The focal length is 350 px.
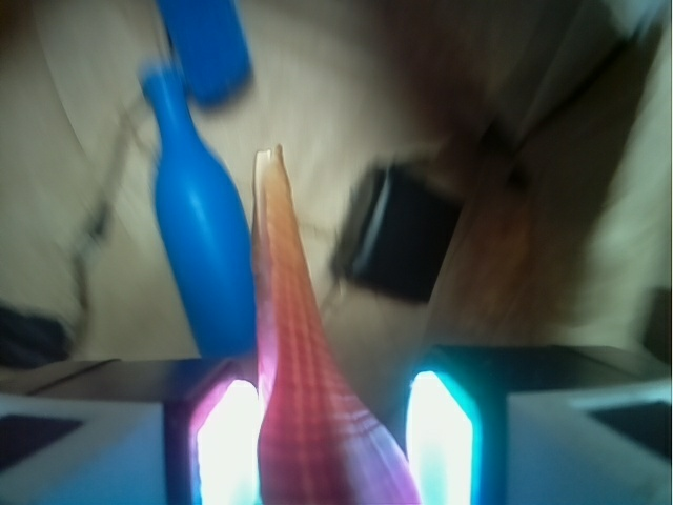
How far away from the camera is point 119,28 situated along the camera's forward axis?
147 mm

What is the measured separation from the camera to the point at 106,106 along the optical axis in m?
0.149

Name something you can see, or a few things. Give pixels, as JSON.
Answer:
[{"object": "blue bottle", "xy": [199, 246]}, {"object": "blue sponge", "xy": [205, 46]}, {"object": "shell", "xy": [299, 389]}]

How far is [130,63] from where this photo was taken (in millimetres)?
150

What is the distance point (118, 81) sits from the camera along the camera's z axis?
14.9cm
